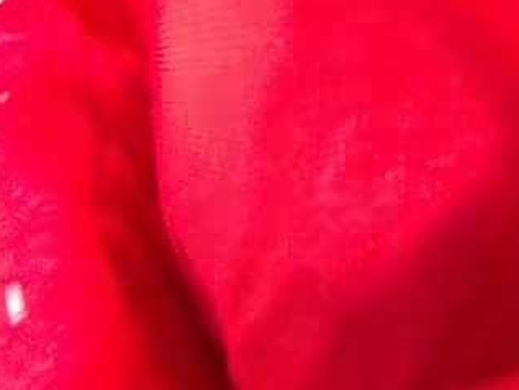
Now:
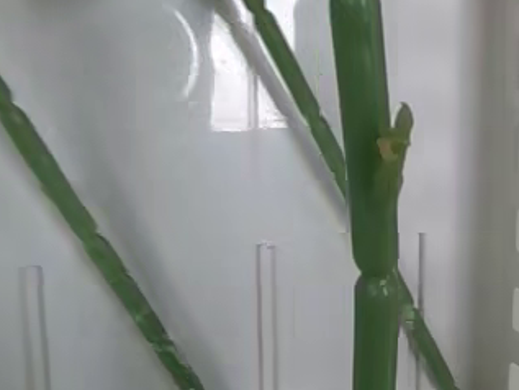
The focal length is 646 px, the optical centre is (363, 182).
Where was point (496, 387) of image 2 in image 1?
out of view
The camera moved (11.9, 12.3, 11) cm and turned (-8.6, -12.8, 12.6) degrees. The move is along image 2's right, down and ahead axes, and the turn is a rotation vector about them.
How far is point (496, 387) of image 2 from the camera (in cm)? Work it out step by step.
Match in image 1: out of view, so can't triangulate
Estimated depth ≈ 20.4 cm
